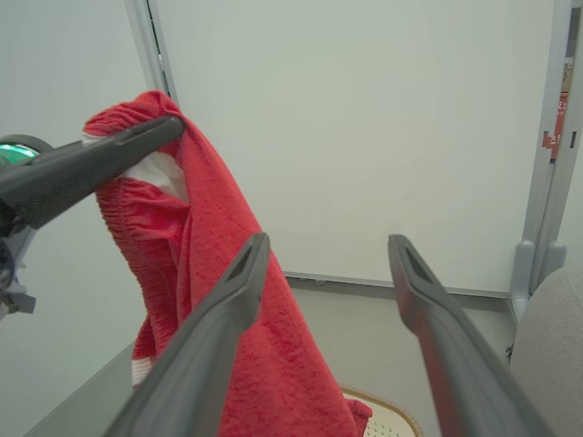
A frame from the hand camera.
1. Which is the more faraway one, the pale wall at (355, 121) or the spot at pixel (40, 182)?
That would be the pale wall at (355, 121).
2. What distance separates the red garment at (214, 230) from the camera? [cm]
Roughly 14.3 cm from the viewpoint.
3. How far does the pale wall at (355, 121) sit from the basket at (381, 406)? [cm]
Estimated: 61.0 cm.
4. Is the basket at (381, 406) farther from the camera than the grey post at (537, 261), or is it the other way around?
The grey post, I'd say.
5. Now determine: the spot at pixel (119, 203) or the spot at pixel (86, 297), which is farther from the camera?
That would be the spot at pixel (86, 297).
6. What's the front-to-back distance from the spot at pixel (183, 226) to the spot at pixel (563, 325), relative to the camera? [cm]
19.0 cm farther.
